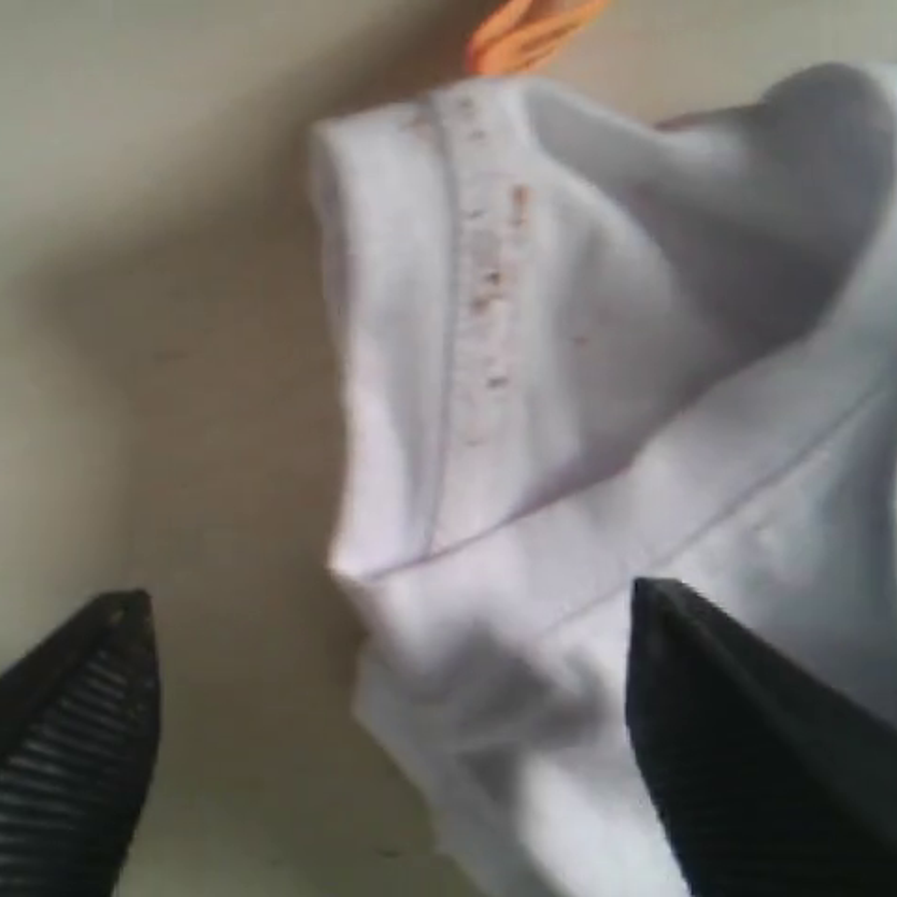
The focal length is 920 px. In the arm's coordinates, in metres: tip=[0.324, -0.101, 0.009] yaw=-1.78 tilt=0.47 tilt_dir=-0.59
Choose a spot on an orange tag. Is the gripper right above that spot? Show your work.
Orange tag: pixel (522, 32)
Where the gripper would land: (365, 626)
Error right in the image ≈ 0.028 m
Error up in the image ≈ 0.100 m
Image right, in the arm's axes = (cos(yaw), sin(yaw)) = (cos(-1.78), sin(-1.78)) = (-0.208, -0.978)
Image up, in the arm's axes = (-sin(yaw), cos(yaw)) = (0.978, -0.208)
Move = error right * image right + error up * image up = 0.028 * (-0.208, -0.978) + 0.100 * (0.978, -0.208) = (0.092, -0.048) m
Target = tip + move = (0.324, -0.101) + (0.092, -0.048) = (0.416, -0.149) m
Length of the move = sqrt(0.092^2 + (-0.048)^2) = 0.104 m
Lined up (within 0.02 m)? 0.104 >= 0.02, so no
